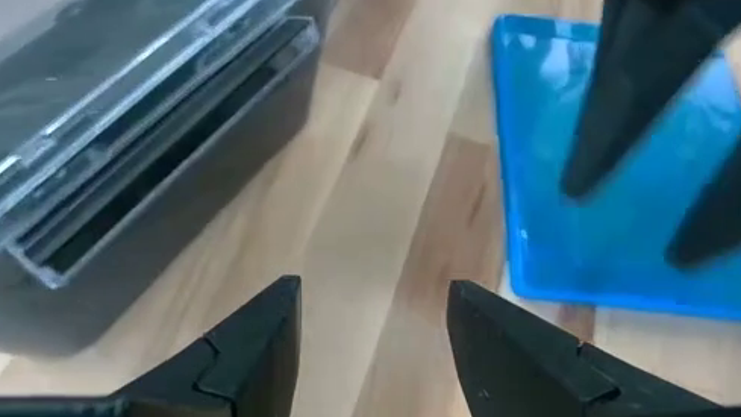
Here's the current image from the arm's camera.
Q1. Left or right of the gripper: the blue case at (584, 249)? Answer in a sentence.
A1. From the hand's current position, the blue case is to the right.

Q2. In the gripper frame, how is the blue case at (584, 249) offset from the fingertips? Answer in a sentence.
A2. The TCP reaches the blue case at (584, 249) after a tool-frame translation of 10.3 cm to the right, 3.6 cm down and 11.4 cm forward.

